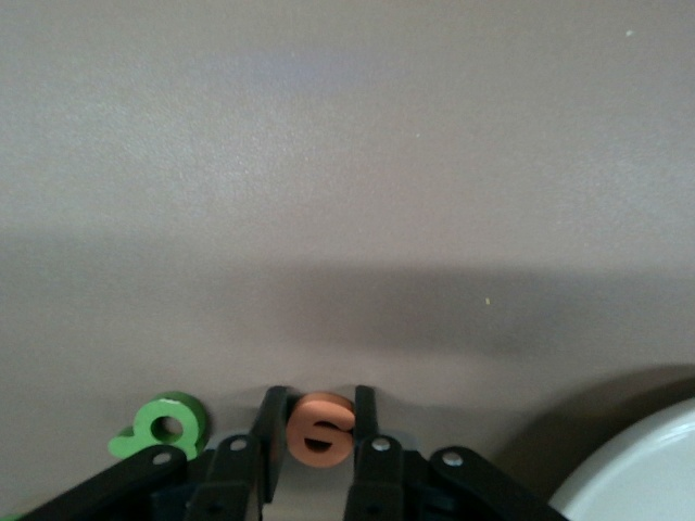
| measured depth of the point at [87, 396] | 15.7cm |
| the point at [609, 314] depth (from camera) | 15.5cm |
| the point at [140, 339] distance from the point at [295, 294] | 6.0cm |
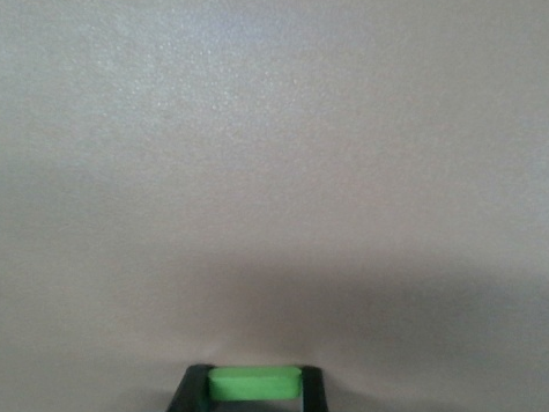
| measured depth of the point at [167, 270] | 15.4cm |
| the point at [410, 358] depth (from camera) | 15.0cm |
| the point at [296, 167] distance from the point at [410, 358] | 7.6cm |
